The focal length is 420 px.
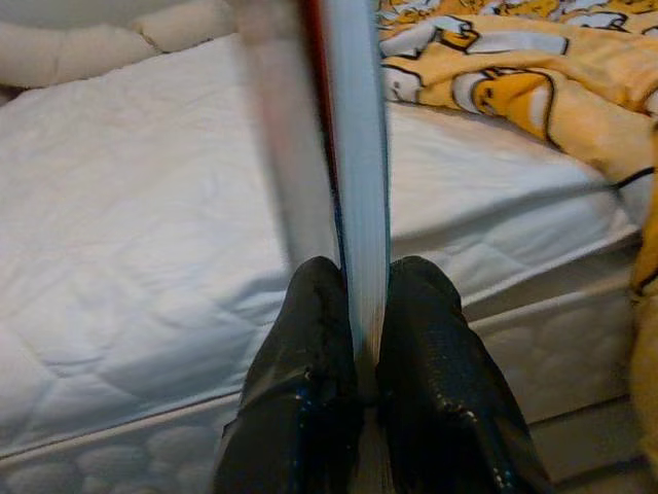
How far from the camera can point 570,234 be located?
403 mm

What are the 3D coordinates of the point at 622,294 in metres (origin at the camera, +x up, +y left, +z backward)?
(-0.050, -0.300, -0.422)

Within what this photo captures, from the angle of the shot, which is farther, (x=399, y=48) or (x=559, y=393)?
(x=399, y=48)

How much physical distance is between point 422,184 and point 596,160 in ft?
0.53

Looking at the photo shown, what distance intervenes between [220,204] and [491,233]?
0.30 meters

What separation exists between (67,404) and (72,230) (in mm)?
232

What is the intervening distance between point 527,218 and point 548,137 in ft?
0.32

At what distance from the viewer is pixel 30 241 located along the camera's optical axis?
0.53 m

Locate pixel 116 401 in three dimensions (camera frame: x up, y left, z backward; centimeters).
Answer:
(-14.5, 19.5, -39.1)

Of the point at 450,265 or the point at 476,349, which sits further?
the point at 450,265

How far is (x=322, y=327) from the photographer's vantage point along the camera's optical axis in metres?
0.06

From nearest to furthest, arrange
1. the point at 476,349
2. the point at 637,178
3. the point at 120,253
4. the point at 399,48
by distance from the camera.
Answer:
the point at 476,349, the point at 637,178, the point at 120,253, the point at 399,48

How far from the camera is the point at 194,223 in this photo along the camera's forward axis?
0.48 metres

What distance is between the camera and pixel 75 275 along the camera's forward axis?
0.45 m

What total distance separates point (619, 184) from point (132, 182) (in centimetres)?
58.7

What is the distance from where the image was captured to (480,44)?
55.3 centimetres

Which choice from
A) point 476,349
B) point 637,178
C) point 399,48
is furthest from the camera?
point 399,48

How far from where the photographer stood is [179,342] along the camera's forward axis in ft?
1.26

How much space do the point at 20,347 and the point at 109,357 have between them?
0.10 metres

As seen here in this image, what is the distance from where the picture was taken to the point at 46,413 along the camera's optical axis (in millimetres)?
387

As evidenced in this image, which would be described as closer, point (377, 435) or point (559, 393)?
point (377, 435)

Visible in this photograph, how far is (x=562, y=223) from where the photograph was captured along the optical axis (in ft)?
1.32

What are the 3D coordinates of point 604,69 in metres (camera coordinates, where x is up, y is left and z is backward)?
(0.200, -0.315, -0.473)
